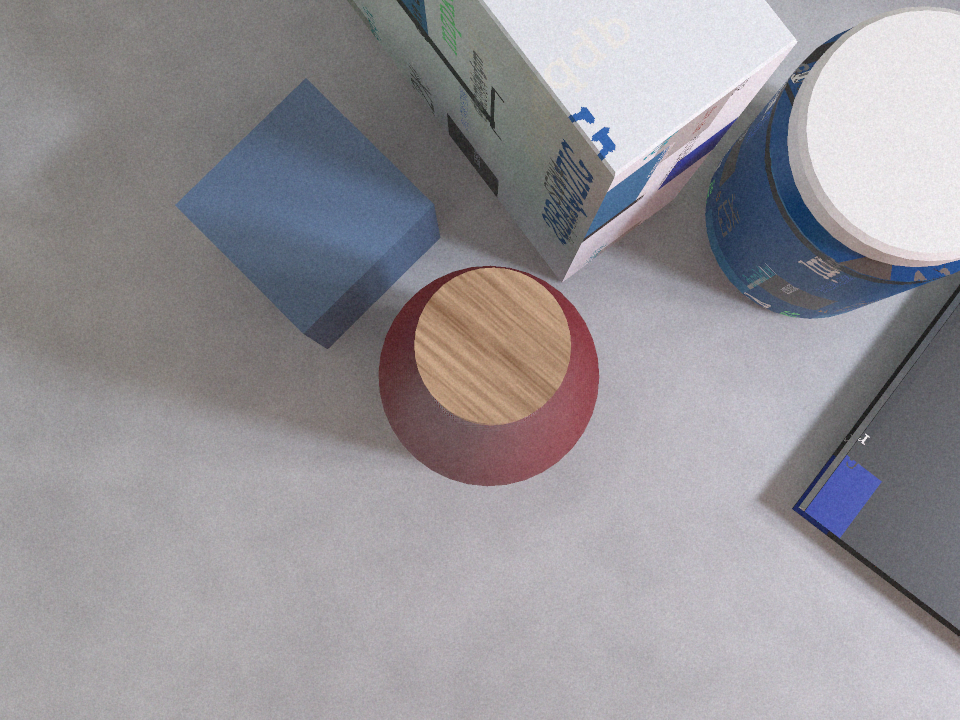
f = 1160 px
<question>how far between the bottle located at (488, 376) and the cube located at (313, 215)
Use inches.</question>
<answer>7.5 in</answer>
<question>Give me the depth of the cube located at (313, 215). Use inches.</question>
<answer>15.5 in</answer>
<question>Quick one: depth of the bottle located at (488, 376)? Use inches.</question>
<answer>8.7 in</answer>
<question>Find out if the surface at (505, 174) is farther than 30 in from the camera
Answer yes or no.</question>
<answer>no</answer>
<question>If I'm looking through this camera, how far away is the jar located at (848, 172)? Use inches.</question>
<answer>12.9 in</answer>
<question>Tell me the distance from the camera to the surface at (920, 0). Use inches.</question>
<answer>18.3 in</answer>
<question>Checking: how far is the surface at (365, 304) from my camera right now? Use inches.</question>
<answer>17.4 in</answer>
